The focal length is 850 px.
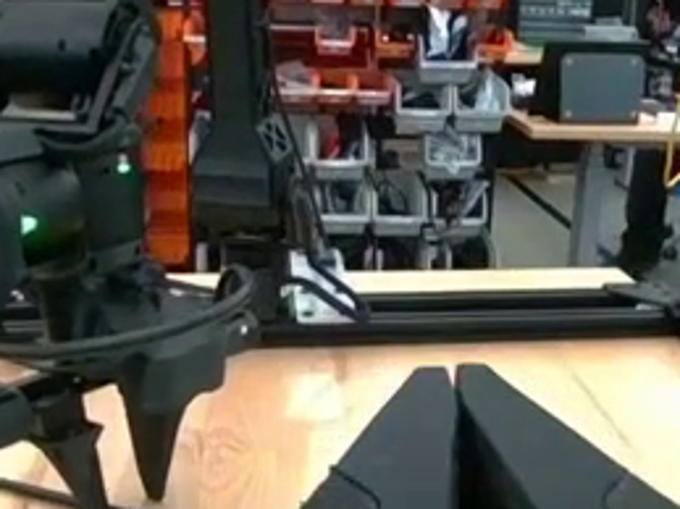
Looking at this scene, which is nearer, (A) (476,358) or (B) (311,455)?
(B) (311,455)

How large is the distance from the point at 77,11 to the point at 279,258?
0.308 meters

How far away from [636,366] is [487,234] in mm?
1779

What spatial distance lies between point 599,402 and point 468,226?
1.782 metres

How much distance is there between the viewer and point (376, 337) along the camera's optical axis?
26.90 inches

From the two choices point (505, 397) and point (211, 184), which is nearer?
point (505, 397)

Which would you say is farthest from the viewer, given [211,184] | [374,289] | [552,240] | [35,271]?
[552,240]

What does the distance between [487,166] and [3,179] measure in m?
2.036

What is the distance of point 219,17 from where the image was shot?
598 mm

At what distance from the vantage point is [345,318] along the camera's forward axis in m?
0.691

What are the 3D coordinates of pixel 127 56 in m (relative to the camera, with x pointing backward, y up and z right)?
(-0.410, 0.095, -0.102)

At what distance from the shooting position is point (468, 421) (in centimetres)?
8.5

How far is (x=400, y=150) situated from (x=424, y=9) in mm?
373

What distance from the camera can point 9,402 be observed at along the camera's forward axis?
1.371 ft

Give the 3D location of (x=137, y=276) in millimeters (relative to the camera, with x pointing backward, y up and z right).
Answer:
(-440, -11, -104)

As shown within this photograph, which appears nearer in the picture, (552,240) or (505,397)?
(505,397)

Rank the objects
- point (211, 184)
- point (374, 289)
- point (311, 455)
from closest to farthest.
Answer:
1. point (311, 455)
2. point (211, 184)
3. point (374, 289)

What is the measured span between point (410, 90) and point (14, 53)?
1836 millimetres

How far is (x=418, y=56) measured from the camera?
2.128 metres

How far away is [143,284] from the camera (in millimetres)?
443

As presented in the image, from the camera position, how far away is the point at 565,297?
0.747 meters

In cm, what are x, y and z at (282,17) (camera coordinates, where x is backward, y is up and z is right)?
(-216.7, 60.5, -14.6)

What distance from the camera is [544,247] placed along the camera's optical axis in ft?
9.941
